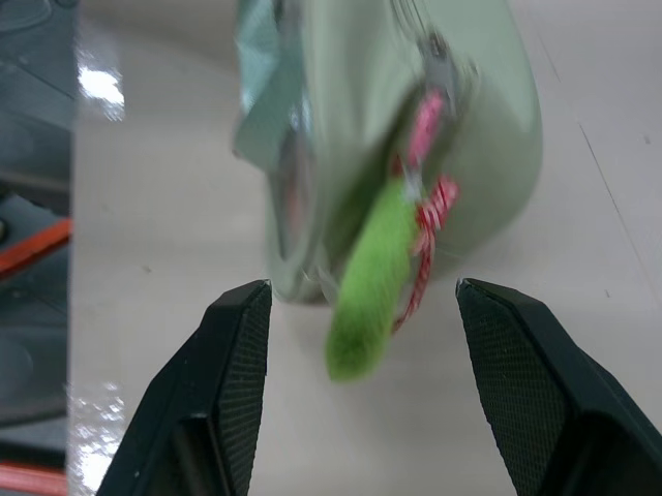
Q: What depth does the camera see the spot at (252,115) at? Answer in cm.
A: 17.2 centimetres
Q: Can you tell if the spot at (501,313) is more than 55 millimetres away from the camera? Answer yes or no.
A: Yes
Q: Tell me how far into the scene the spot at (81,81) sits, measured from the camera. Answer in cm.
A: 28.7 centimetres
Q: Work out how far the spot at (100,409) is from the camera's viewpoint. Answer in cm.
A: 22.0 centimetres
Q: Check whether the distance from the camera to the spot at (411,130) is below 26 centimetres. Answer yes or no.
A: Yes
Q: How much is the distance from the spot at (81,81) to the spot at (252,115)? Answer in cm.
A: 19.4 centimetres
